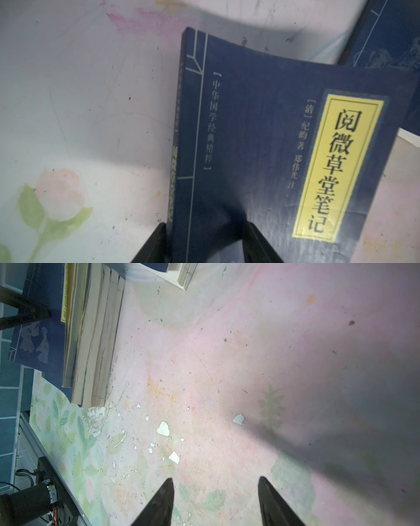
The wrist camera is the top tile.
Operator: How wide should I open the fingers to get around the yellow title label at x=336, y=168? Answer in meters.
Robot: Approximately 0.03 m.
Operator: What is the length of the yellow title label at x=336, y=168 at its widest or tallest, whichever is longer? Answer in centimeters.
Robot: Approximately 9 cm.
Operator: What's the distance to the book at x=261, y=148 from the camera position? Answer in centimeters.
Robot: Approximately 9 cm.
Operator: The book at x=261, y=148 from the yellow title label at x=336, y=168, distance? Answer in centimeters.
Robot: Approximately 5 cm.
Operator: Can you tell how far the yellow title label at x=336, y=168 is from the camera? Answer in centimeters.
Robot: Approximately 9 cm.
